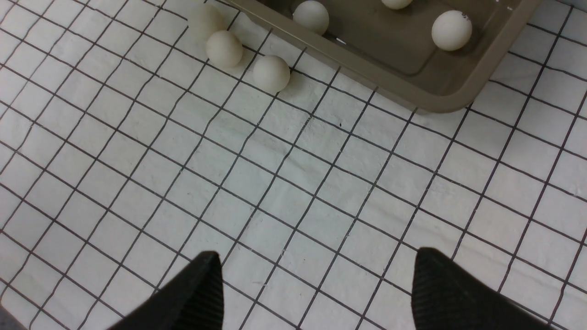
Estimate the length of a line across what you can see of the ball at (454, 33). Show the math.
Real span ≈ 4.0 cm
Edges: (438, 17), (465, 44)
Span in the image = √((465 − 438)² + (44 − 17)²) = 38 px
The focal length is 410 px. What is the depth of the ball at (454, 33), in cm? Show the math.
Distance from the camera = focal length × real span ÷ span in the image = 410 × 4.0 ÷ 38 = 43.2 cm
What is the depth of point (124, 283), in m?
0.426
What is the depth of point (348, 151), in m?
0.436
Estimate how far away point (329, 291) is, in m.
0.400
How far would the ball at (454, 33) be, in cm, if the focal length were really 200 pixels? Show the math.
Distance from the camera = focal length × real span ÷ span in the image = 200 × 4.0 ÷ 38 = 21.1 cm
